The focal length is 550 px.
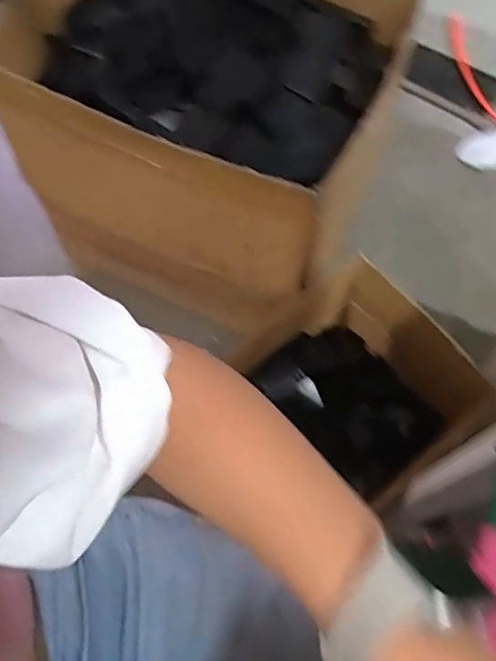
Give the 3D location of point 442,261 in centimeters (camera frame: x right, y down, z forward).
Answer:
(44.6, -15.9, 123.7)

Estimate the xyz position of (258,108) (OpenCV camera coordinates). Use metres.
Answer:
(0.015, -0.329, 0.802)

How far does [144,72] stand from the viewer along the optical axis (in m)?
0.84

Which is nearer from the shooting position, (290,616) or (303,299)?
(290,616)

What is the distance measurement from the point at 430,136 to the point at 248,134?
0.70 meters

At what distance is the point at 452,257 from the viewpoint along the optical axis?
48.77 inches

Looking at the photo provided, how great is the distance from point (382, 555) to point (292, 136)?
0.74 meters

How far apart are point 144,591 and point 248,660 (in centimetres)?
11.5

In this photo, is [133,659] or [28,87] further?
[28,87]

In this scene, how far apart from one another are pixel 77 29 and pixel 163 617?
876 millimetres

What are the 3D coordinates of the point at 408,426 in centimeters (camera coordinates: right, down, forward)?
(30.3, 18.0, 102.9)

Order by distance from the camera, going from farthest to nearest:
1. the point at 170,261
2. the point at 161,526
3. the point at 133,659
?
the point at 170,261
the point at 161,526
the point at 133,659

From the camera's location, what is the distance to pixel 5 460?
188mm

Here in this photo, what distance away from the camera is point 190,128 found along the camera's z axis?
82.1cm

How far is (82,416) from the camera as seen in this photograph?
0.22 metres

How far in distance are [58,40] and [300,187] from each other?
52.3 centimetres

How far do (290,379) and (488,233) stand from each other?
0.63 m

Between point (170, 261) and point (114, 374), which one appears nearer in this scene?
point (114, 374)

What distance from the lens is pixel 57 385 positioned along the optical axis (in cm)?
22.4

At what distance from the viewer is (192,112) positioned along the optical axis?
32.07 inches

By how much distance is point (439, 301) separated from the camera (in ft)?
4.03

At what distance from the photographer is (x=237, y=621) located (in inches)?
19.28

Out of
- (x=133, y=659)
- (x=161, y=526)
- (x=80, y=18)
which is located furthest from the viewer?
(x=80, y=18)
